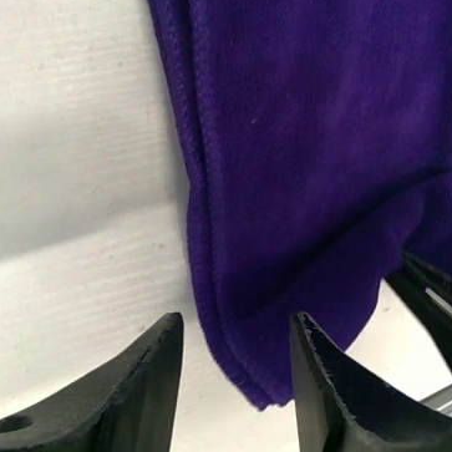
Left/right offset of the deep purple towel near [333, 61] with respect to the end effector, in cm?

right by 3.4 cm

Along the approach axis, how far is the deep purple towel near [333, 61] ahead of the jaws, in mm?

approximately 84 mm

